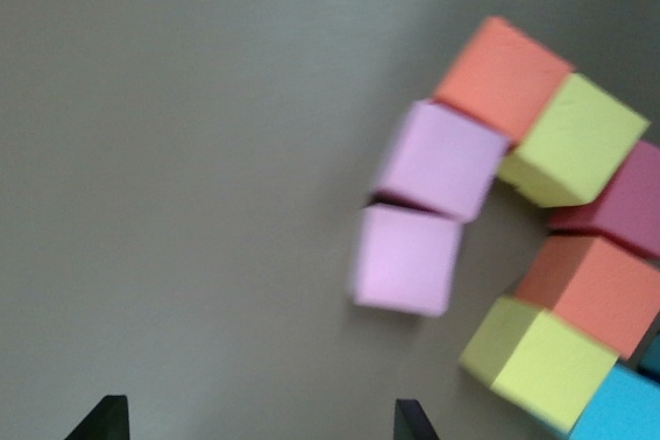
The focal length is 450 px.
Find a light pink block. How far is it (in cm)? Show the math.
Location: (407, 252)
Endpoints: (398, 309), (414, 210)
Apparent size = √((414 - 398)² + (309 - 210)²) = 100 px
Actual size ≈ 6.5 cm
Distance from the camera = focal length × actual size / apparent size = 450 × 6.5 / 100 = 29.2 cm
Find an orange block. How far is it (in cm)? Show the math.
Location: (591, 282)
Endpoints: (573, 325), (617, 247)
Apparent size = √((617 - 573)² + (325 - 247)²) = 90 px
Actual size ≈ 5.7 cm
Distance from the camera = focal length × actual size / apparent size = 450 × 5.7 / 90 = 28.5 cm
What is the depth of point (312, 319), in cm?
35.5
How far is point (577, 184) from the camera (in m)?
0.29
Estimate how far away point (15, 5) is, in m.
0.35
